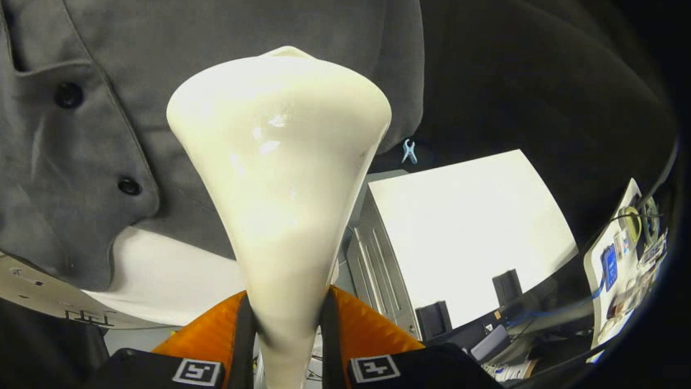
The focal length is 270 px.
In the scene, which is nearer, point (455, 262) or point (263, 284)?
point (263, 284)

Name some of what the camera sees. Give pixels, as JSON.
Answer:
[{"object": "steamer", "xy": [279, 190]}]

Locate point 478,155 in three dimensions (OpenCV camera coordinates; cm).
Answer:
(50.2, -15.7, 91.2)

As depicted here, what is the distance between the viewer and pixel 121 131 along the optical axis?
3.79 inches

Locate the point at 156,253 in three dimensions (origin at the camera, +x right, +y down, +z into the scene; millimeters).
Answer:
(-161, 63, 189)

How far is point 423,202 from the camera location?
543 millimetres

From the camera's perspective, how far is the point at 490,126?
2.668 feet

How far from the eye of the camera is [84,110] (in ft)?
0.251

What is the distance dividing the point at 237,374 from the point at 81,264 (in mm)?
245

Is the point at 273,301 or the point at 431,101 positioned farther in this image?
the point at 431,101

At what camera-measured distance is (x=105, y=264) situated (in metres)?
0.179

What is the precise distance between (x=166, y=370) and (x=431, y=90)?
1050 millimetres

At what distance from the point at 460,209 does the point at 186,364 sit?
56.8 centimetres

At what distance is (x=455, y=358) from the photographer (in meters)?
0.066

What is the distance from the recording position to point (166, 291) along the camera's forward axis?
0.238 meters

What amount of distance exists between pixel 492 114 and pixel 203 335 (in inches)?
38.29

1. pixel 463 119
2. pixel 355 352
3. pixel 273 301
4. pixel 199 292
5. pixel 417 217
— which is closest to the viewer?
pixel 355 352

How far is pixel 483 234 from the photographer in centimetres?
52.1
